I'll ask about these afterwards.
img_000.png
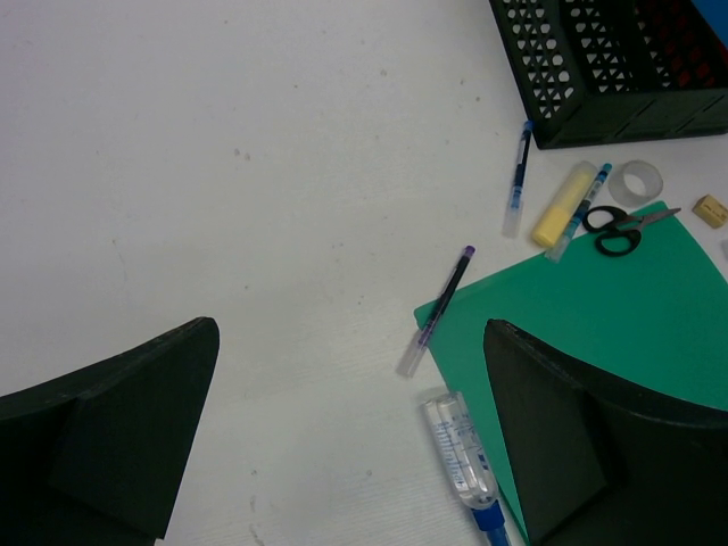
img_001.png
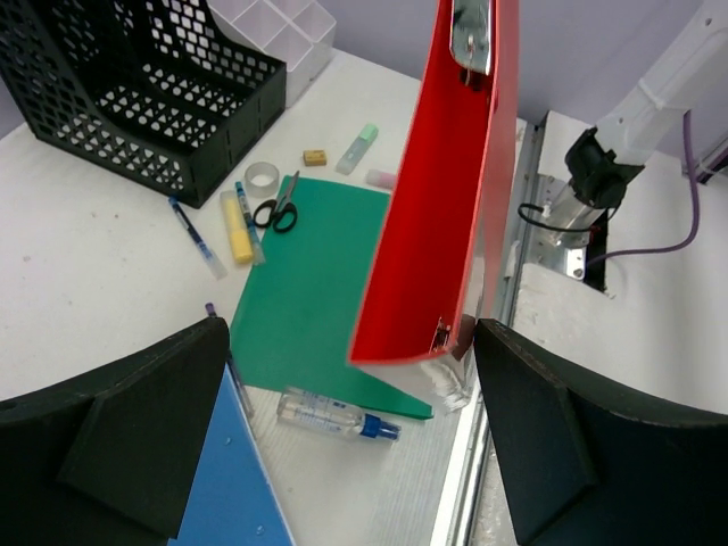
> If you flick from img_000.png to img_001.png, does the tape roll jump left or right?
left
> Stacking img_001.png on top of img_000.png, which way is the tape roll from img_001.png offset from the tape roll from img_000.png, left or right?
left
